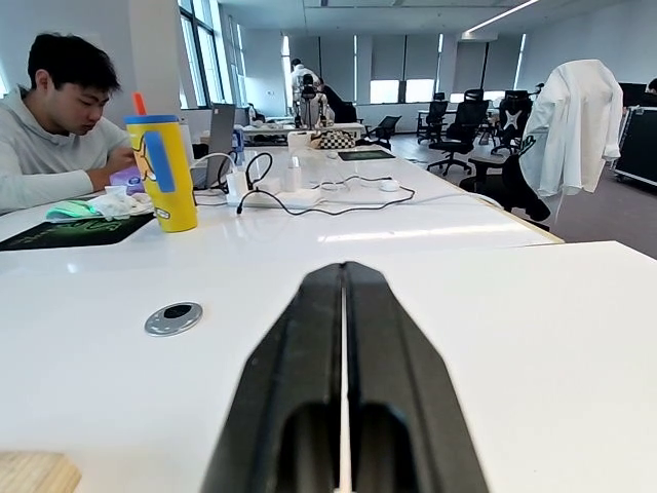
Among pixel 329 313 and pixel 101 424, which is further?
pixel 101 424

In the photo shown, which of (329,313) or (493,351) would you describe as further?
(493,351)

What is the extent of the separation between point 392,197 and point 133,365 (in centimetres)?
65.0

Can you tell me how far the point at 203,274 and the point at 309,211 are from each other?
32.8cm

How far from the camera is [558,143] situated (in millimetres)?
1501

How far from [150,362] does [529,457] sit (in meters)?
0.311

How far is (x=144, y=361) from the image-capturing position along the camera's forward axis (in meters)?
0.291

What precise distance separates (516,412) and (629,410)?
8.4cm

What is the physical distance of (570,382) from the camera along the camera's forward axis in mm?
253

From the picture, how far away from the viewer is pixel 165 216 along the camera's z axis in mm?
597

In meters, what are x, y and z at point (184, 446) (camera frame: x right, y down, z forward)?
(-0.103, 0.127, 0.213)

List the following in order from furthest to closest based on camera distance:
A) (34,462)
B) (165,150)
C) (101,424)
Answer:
(165,150), (101,424), (34,462)

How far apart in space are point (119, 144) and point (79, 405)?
1.351m

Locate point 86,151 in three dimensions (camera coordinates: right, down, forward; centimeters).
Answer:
(-89.2, -39.2, 112.0)

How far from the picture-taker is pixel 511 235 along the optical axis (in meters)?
0.537

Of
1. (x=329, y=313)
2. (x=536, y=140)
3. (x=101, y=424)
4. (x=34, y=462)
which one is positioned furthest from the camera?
(x=536, y=140)

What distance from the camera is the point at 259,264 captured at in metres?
0.464

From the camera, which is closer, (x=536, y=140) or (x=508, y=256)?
(x=508, y=256)

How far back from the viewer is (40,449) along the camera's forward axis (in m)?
0.210

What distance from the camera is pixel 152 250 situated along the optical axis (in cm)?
53.4

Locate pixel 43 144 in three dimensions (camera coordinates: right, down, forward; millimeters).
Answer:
(-919, -367, 976)

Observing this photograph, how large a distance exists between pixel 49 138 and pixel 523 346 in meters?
1.377

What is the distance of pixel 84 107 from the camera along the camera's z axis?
0.961 m
